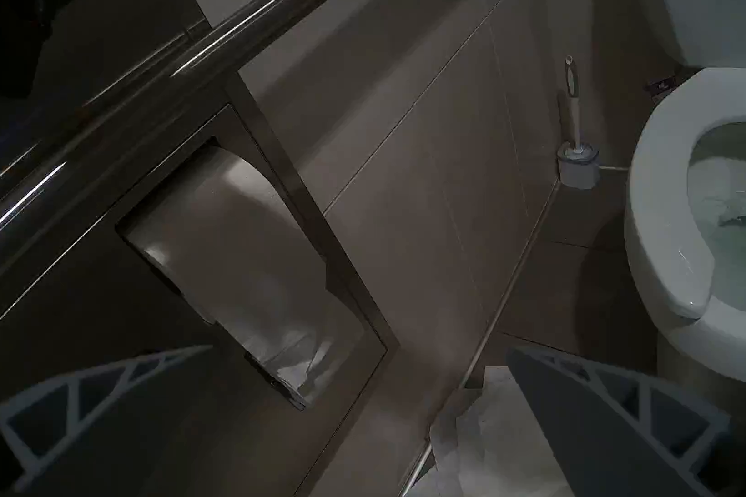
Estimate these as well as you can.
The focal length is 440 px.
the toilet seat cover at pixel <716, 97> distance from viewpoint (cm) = 62.8
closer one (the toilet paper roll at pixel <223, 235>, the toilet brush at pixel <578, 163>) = toilet paper roll
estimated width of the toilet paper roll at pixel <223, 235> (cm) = 12.2
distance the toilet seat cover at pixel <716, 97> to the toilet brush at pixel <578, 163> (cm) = 58.1
